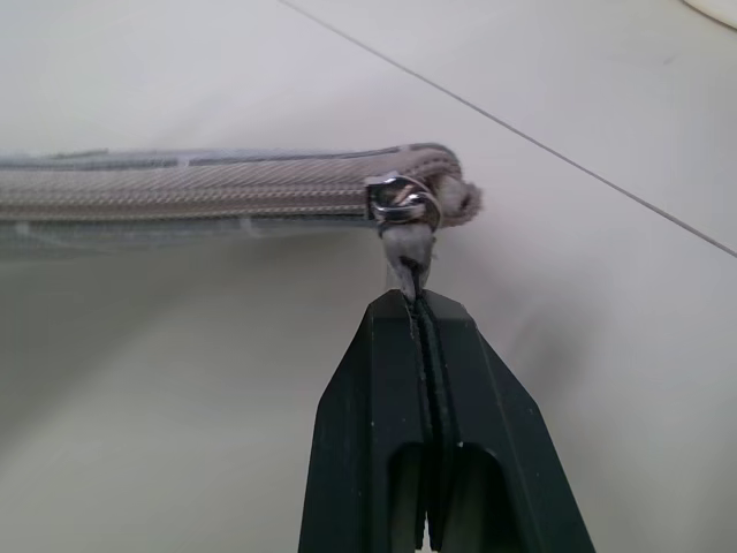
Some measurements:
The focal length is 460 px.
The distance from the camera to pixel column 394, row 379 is 64mm.
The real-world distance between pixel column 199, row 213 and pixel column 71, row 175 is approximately 25mm.
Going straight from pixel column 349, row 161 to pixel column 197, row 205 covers 29mm.
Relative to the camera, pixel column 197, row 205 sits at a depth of 80mm.
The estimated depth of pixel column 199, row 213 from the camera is 81mm.
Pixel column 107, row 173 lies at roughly 82mm from the camera.
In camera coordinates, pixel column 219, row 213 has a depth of 81mm.
